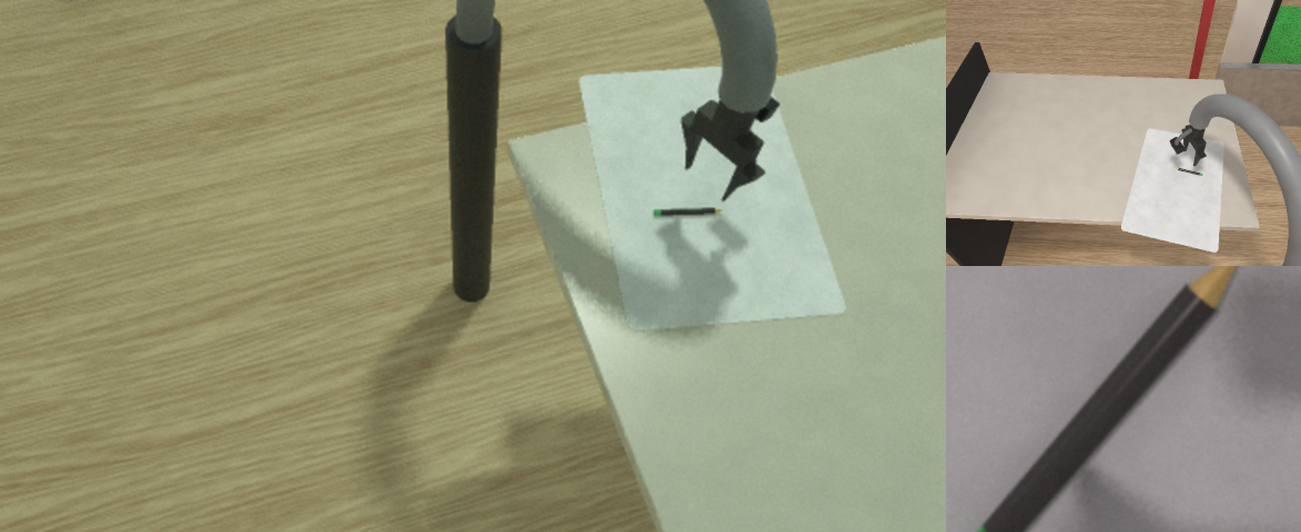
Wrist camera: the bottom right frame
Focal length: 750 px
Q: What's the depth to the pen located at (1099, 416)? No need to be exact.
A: approximately 7 inches
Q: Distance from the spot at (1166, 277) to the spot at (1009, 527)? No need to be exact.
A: approximately 3 inches
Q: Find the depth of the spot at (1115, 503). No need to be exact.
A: approximately 7 inches
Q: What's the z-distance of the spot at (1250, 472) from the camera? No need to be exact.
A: approximately 7 inches
